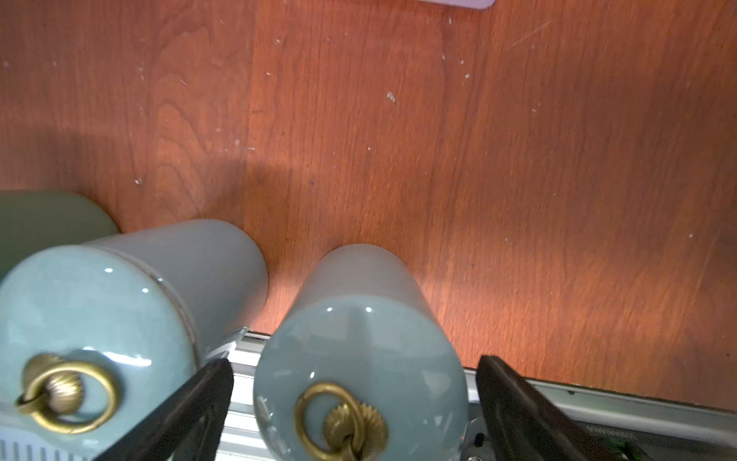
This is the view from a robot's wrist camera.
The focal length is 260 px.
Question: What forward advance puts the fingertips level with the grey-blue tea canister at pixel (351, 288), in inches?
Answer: 0.4 in.

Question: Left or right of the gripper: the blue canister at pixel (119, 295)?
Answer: Left.

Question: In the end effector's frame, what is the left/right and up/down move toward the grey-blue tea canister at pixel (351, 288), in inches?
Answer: Left 0.1 in, then up 1.2 in.

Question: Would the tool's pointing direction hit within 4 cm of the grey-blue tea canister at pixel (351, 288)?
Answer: Yes.

